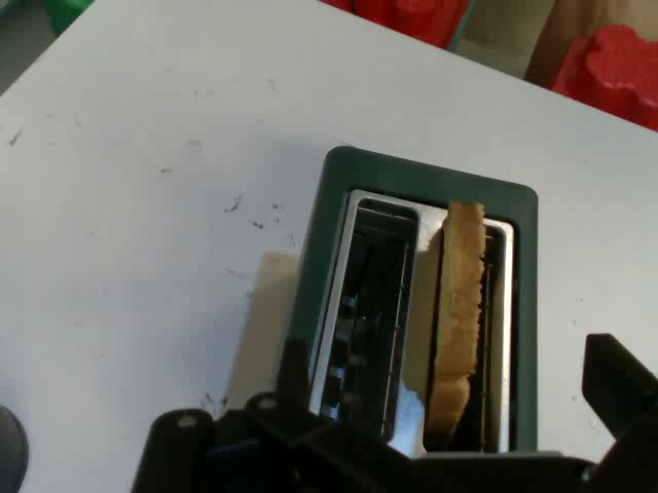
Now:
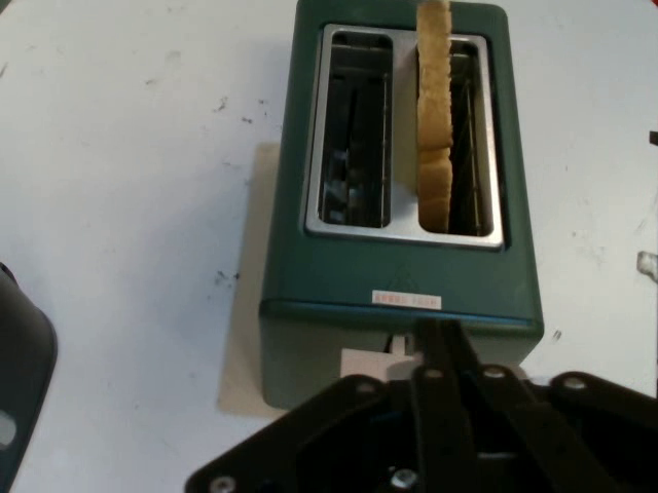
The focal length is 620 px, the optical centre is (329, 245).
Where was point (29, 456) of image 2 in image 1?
out of view
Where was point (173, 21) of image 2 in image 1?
[197, 106]
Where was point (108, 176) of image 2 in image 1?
[107, 270]
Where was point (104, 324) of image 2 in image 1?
[78, 439]
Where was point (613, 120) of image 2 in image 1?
[625, 274]
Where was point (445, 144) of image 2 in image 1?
[466, 372]
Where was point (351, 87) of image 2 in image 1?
[369, 243]
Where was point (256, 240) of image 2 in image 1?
[249, 362]
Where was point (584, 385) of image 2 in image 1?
out of view
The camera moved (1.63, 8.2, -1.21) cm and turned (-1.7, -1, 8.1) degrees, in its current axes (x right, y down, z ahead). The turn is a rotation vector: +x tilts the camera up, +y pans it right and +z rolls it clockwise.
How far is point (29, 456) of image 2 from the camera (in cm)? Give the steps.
Same point in image 1: out of view, so can't triangulate
Depth ≈ 38.3 cm
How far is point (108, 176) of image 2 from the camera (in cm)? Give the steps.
Same point in image 1: (107, 270)
Lens distortion: small
With the camera's turn undone = (107, 270) rotated by (1.7, 1, -8.1) degrees = (124, 282)
Parallax in y = 282 - 176 = 106 px
Pixels from centre = 282 - 245 = 37 px
Depth = (focal length · move down - pixels from centre · move ahead) / parallax = (620 · 8.2 - 37 · (-1.21)) / 106 = (5084 - (-44.77)) / 106 = 5128.77 / 106 = 48.4 cm
